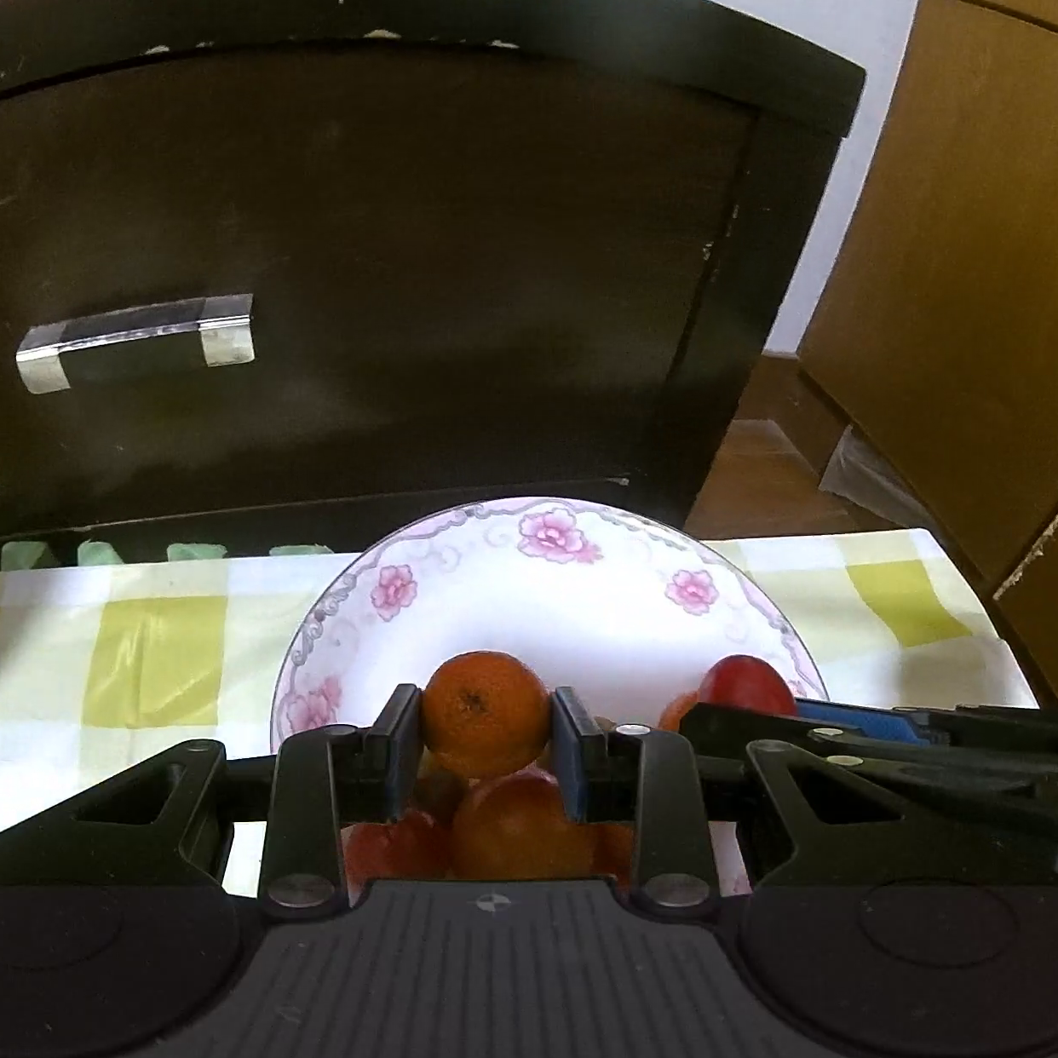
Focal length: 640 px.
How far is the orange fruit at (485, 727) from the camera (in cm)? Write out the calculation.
True size ≈ 3.0 cm
Edge pixels: (485, 652), (485, 778)
Apparent size = 778 - 652 = 126 px
Distance from the camera = focal length * true size / apparent size = 640 * 3.0 / 126 = 15.2 cm
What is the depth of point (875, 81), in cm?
51.1
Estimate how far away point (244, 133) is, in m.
0.16
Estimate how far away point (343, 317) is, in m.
0.23
